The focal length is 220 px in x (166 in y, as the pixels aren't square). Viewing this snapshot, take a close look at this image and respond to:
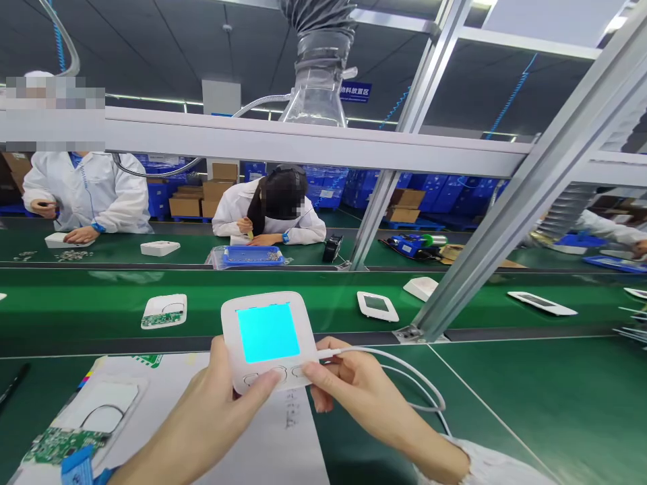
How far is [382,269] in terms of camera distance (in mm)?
900

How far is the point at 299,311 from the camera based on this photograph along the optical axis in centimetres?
23.7

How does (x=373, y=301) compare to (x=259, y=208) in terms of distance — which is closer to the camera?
(x=373, y=301)

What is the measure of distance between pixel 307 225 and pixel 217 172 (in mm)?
3577

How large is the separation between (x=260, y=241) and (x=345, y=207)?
17.171 ft

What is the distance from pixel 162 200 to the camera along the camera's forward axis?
279.5 centimetres

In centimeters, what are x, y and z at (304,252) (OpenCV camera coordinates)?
(-10.0, 6.6, 108.0)

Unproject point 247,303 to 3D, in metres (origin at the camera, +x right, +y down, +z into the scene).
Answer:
(-0.083, 0.089, 0.224)

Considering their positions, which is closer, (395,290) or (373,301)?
(373,301)

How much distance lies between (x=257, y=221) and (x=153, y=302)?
60.0 cm

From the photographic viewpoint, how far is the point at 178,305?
0.470 metres

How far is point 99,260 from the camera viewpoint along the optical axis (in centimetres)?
67.3

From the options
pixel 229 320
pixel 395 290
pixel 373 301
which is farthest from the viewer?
pixel 395 290

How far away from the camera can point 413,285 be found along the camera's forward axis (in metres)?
0.752

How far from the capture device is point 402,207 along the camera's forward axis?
190.10 inches

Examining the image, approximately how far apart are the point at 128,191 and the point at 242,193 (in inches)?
19.23

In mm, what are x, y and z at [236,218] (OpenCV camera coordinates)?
(-416, -157, 975)

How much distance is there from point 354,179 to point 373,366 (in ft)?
18.694

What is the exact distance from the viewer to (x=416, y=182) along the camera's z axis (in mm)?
5738

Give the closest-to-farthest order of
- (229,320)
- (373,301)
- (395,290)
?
1. (229,320)
2. (373,301)
3. (395,290)

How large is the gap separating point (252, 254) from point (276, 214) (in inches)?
9.33

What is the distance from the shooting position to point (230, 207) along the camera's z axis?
0.938 metres
